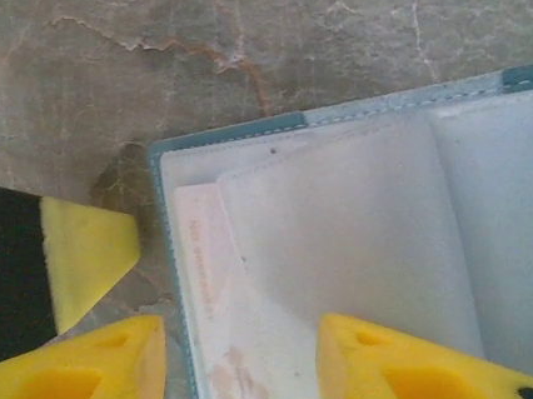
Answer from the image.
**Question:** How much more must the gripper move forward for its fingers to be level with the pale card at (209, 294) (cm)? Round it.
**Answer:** About 4 cm.

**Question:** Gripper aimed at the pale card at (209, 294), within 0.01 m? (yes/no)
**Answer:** No.

